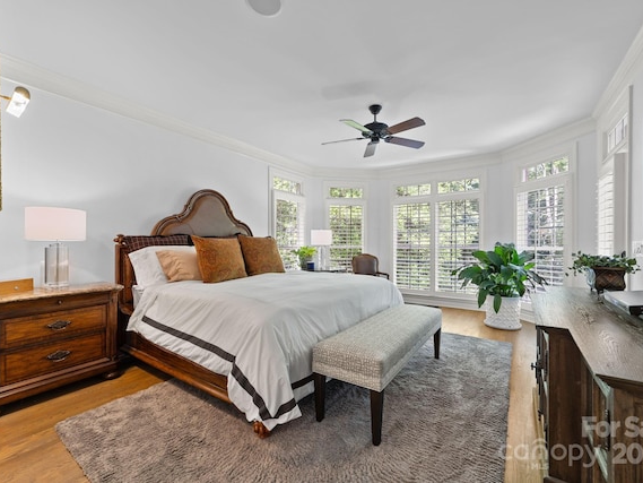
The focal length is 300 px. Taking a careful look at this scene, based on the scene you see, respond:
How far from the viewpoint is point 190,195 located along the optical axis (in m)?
3.98

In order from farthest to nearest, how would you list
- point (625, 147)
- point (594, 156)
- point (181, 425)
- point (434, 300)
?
point (434, 300)
point (594, 156)
point (625, 147)
point (181, 425)

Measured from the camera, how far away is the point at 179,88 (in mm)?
2989

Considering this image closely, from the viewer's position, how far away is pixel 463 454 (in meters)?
1.67

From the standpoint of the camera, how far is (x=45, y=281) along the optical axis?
264 cm

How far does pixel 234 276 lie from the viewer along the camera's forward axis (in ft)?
10.7

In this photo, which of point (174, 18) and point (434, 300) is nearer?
point (174, 18)

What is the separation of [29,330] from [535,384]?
158 inches

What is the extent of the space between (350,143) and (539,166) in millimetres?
2795

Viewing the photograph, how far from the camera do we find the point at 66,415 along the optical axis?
219 centimetres

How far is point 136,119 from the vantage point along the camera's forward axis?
343 cm

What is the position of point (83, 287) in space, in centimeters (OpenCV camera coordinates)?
(-205, 40, 270)

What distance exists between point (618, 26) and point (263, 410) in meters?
3.45

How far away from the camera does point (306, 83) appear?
2.80 m

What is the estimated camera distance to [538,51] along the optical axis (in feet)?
7.32

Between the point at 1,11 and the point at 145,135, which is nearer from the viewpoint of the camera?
the point at 1,11

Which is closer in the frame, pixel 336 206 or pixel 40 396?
pixel 40 396

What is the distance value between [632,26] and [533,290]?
3.27m

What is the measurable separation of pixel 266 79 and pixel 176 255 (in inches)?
75.9

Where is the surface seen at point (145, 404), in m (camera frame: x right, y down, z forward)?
(-1.30, 1.21, 2.29)

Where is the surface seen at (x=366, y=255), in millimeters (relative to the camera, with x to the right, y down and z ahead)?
(872, 257, 5621)

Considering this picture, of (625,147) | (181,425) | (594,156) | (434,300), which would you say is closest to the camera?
(181,425)

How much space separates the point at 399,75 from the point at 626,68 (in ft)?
5.95
